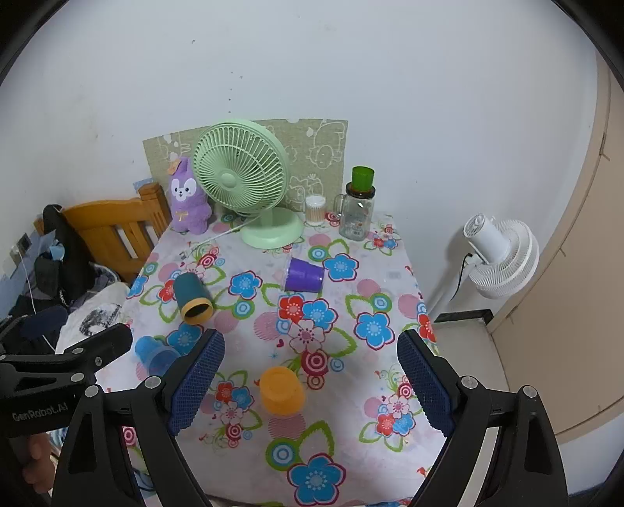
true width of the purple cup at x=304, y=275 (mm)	71
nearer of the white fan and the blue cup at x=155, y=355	blue cup
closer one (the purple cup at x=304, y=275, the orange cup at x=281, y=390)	orange cup
